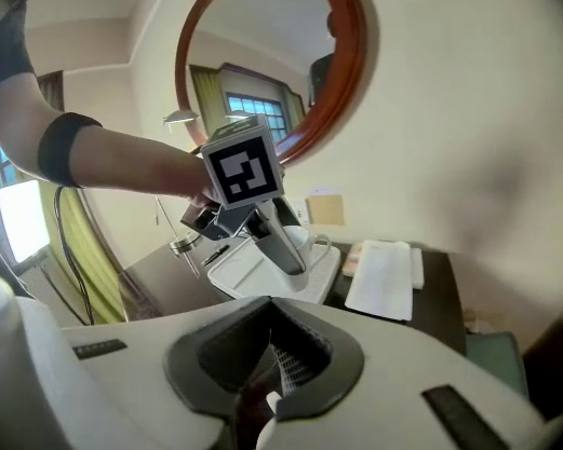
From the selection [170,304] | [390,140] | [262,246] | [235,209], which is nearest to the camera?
[235,209]

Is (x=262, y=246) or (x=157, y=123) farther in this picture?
(x=157, y=123)

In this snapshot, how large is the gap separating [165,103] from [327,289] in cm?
116.1

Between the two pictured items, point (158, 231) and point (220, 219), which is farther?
point (158, 231)

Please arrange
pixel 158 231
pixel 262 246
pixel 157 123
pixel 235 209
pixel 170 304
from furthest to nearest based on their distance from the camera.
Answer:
1. pixel 158 231
2. pixel 157 123
3. pixel 170 304
4. pixel 262 246
5. pixel 235 209

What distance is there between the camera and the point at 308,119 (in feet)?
1.16

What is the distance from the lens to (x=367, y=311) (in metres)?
0.26

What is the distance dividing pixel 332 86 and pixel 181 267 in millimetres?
726

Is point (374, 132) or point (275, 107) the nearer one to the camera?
point (374, 132)

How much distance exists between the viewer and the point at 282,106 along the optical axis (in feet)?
1.24

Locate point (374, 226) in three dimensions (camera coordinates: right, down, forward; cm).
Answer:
(25.3, 0.5, 41.3)

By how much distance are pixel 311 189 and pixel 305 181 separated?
3.0 centimetres

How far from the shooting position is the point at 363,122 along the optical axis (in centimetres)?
31.0

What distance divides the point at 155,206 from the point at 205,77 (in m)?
1.10

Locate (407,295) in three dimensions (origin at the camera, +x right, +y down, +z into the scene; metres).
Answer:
(0.237, 0.134, 0.253)

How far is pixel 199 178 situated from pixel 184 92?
72.7 cm

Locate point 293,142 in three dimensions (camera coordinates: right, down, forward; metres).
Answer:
(0.034, -0.221, 0.404)

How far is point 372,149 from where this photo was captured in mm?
330

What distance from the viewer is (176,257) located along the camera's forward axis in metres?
0.61

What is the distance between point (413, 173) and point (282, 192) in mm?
346

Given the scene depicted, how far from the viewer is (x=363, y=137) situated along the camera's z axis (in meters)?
0.33

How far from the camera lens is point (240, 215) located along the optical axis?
0.543 feet

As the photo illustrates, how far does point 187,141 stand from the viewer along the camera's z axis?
0.69 meters
